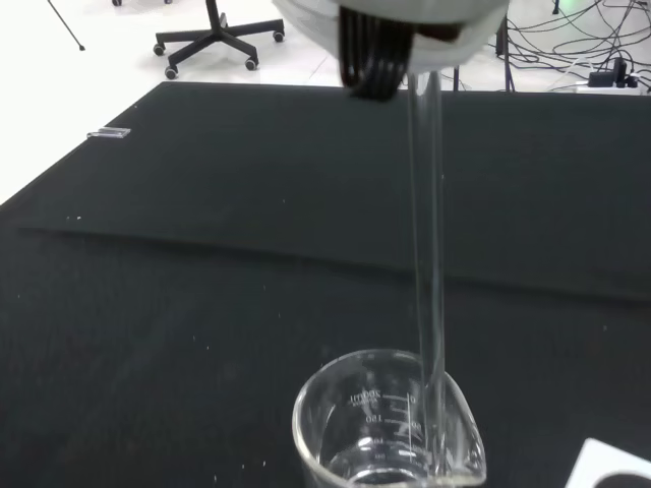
**Question:** Would you say the surface at 458,193 is behind the surface at 168,363, depth-wise, from the camera's view? Reply YES or NO.
**Answer:** YES

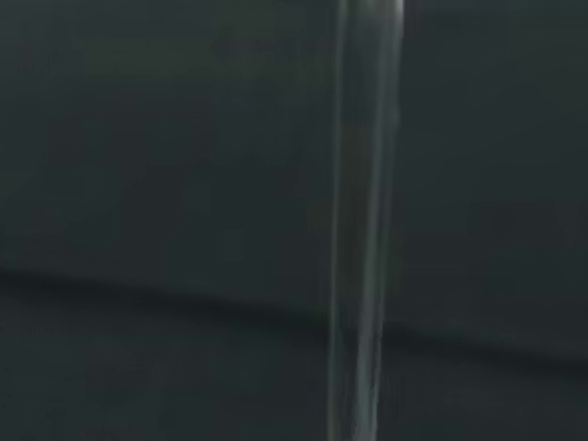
**Question:** Would you say the surface at 68,36 is behind the surface at 270,438, depth-wise, from the camera's view? Reply YES or NO.
**Answer:** YES

